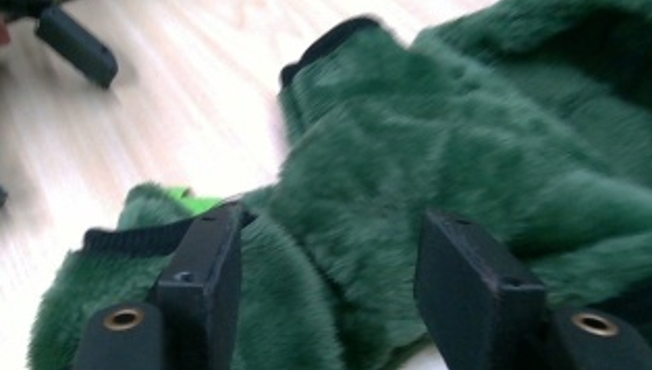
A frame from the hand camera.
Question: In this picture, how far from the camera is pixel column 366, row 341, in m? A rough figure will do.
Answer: 0.13 meters

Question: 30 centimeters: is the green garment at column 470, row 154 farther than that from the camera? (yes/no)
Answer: no

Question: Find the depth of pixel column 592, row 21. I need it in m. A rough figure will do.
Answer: 0.19 meters

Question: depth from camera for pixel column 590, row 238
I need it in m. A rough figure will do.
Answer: 0.13 meters

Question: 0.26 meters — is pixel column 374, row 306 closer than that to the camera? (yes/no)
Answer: yes

